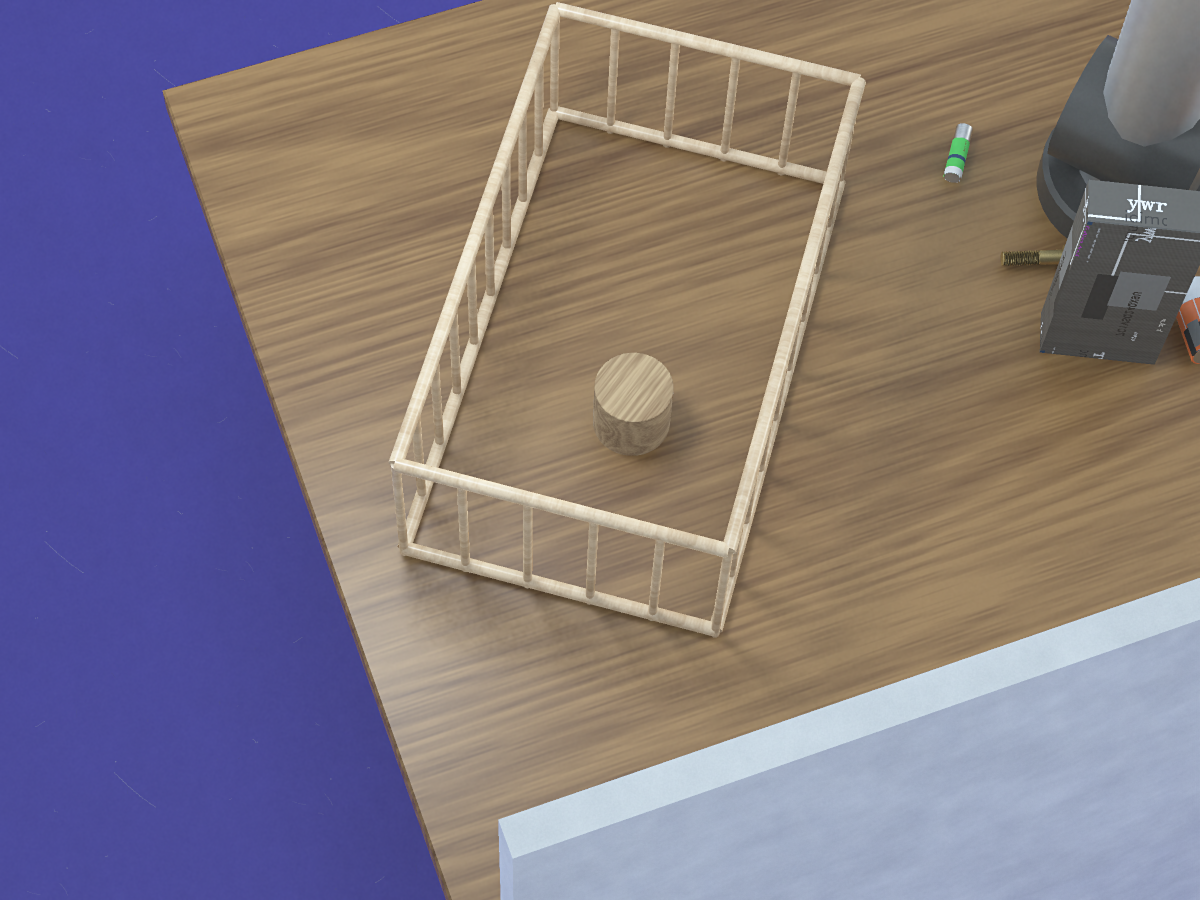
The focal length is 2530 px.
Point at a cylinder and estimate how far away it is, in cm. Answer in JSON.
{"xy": [632, 404], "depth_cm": 189.0}
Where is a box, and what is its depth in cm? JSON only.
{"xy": [1122, 272], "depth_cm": 186.8}
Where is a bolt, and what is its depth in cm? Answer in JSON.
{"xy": [1031, 257], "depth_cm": 200.9}
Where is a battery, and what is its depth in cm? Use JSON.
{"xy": [958, 153], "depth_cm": 205.1}
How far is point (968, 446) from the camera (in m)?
1.95
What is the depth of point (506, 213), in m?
1.96
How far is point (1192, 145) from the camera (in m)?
1.92
